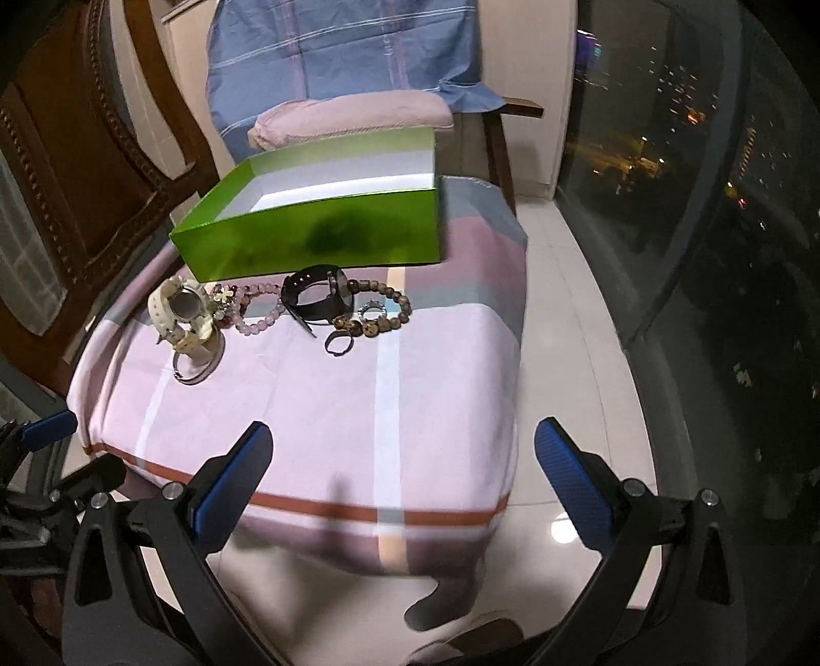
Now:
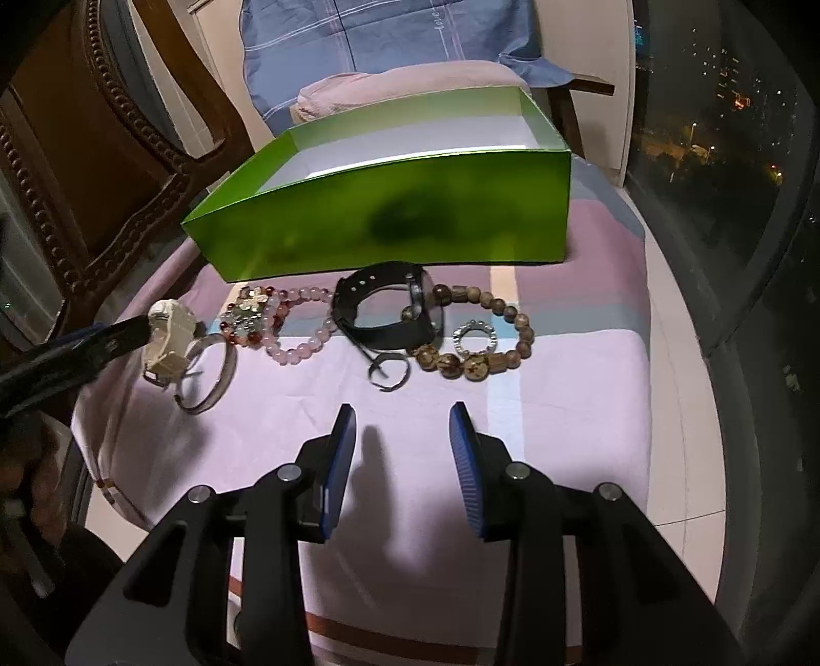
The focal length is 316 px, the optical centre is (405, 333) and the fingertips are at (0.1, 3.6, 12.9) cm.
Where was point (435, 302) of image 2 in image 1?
[348, 291]
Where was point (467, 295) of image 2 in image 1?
[369, 286]
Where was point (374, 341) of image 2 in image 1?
[309, 315]
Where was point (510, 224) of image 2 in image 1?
[405, 238]
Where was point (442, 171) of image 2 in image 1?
[354, 205]
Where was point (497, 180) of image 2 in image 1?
[395, 210]
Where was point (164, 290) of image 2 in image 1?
[149, 285]
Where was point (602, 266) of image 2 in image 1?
[469, 264]
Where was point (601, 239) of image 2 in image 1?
[473, 245]
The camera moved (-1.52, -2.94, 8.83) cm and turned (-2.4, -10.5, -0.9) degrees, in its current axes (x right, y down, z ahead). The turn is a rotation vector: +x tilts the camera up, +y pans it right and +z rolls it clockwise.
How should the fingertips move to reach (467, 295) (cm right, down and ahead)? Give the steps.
In image 1: (369, 286)
Lens distortion: small
Without the rotation = (369, 286) rotated by (2.4, 10.5, 0.9) degrees = (428, 272)
Shift in x = 428 - 467 = -39 px
Pixels from centre = 428 - 405 = 23 px
Depth = (focal length * move right - pixels from centre * move ahead) / shift = (316 * (-1.52) - 23 * 8.83) / (-39) = (-480.32 - 203.09) / (-39) = -683.41 / (-39) = 17.5 cm
Right of the camera = (x - centre x) * depth / focal length = (467 - 405) * 17.5 / 316 = 3.4 cm
Down from the camera = (y - centre y) * depth / focal length = (295 - 333) * 17.5 / 316 = -2.1 cm
Offset = (right, down, depth) - fingertips = (3.4, -2.1, 17.5) - (0.1, 3.6, 12.9) = (3.3, -5.7, 4.6) cm
If I closed now, would that point be between the fingertips? no
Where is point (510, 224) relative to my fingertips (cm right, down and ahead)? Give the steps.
In image 1: (405, 238)
Lens distortion: too large to triangulate
Depth by eye ≈ 15.9 cm
Right of the camera ≈ 5.7 cm
Down from the camera ≈ -6.0 cm
Offset = (right, down, depth) - fingertips = (5.7, -6.0, 15.9) - (0.1, 3.6, 12.9) = (5.6, -9.6, 3.0) cm
If I closed now, would that point be between the fingertips? no
